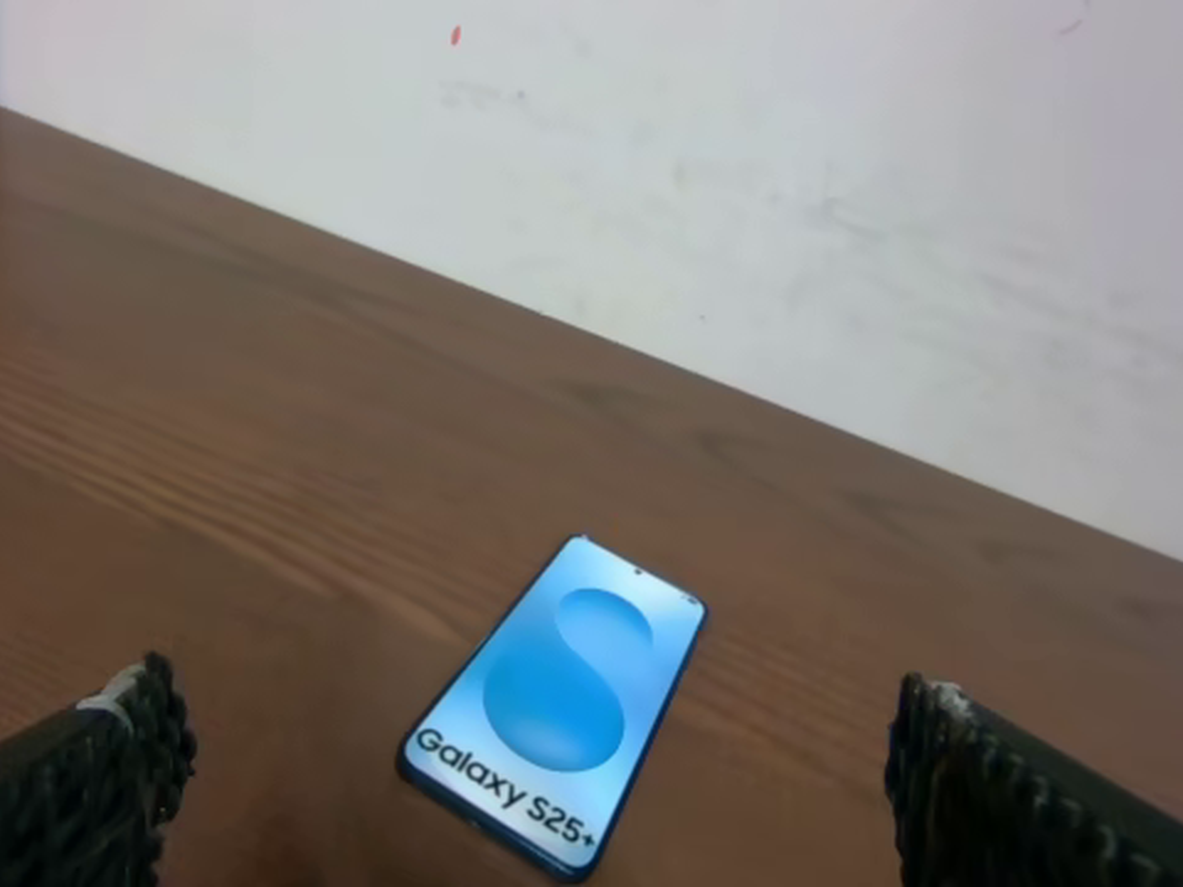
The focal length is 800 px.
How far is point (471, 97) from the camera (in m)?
0.56
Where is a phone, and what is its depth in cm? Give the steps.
Pixel: (526, 747)
Edge pixels: (482, 647), (647, 750)
Size in the image = sqrt((647 - 482)**2 + (750 - 647)**2) = 195 px
True size ~ 7.3 cm
Depth = focal length * true size / size in the image = 800 * 7.3 / 195 = 29.9 cm
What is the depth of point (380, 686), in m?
0.29
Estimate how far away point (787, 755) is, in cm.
32.6
